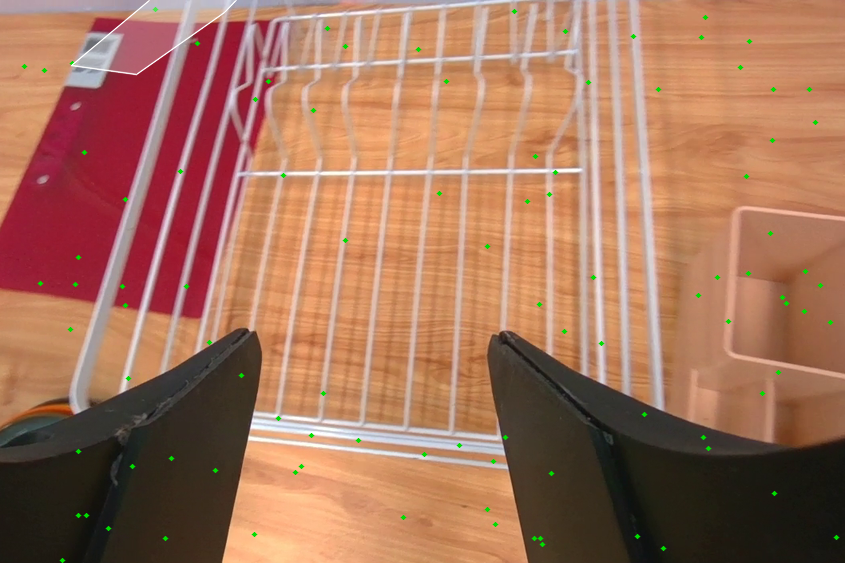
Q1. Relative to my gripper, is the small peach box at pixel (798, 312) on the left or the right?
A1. right

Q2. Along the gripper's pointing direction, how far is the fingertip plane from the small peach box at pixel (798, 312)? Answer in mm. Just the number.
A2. 106

